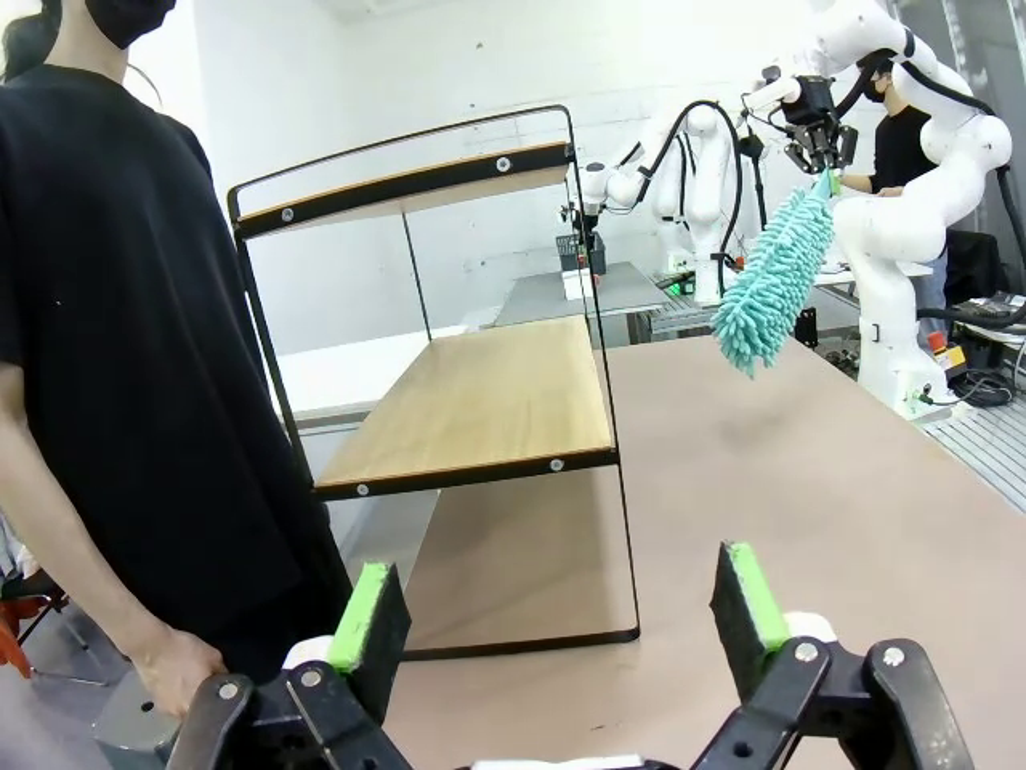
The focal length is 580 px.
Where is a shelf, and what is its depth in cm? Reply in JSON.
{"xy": [481, 393], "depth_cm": 48.8}
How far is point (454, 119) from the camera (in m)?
3.136
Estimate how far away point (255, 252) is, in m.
1.933
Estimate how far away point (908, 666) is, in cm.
7.7
